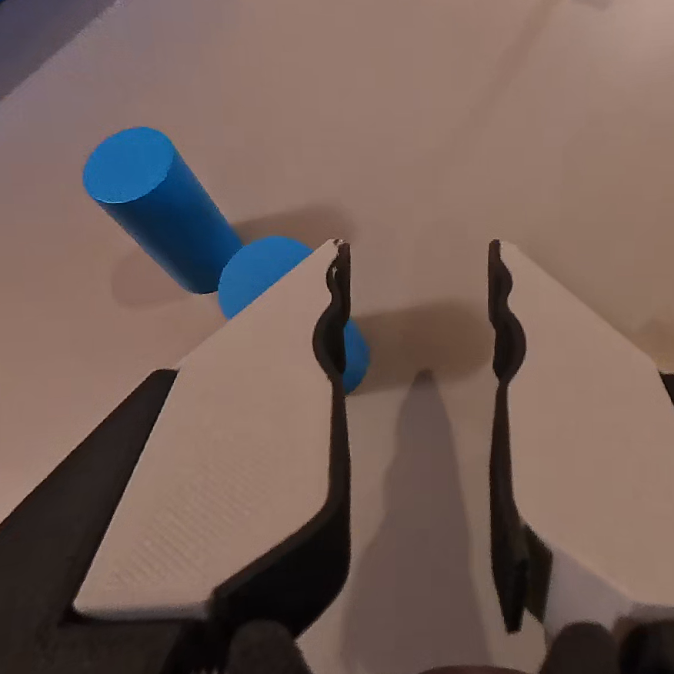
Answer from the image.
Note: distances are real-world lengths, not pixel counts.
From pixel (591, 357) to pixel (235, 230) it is 7.4 in.
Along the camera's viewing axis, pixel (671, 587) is 2.4 in out.
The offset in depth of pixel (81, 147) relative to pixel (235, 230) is 1.6 in.
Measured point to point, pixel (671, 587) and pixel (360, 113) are 9.4 in apart.
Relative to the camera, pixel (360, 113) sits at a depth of 10.4 in.
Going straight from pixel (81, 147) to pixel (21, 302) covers 3.1 in.
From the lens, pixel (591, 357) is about 3.6 in away.
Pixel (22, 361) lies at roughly 10.1 in from the camera.
